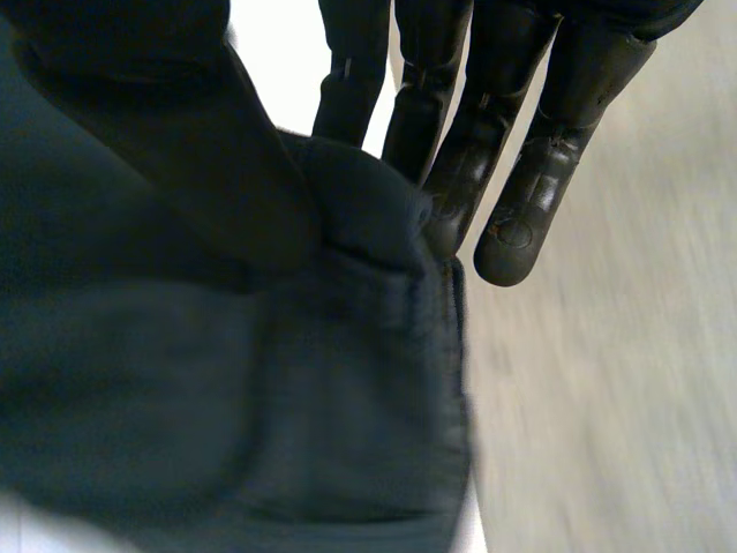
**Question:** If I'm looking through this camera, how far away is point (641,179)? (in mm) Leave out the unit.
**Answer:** 560

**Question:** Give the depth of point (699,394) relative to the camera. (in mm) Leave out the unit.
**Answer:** 515

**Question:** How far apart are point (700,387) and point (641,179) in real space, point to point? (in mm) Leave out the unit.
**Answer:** 252

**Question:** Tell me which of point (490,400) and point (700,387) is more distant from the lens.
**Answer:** point (490,400)

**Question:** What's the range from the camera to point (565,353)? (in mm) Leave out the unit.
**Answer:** 585

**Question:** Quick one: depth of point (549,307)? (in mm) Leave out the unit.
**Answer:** 599

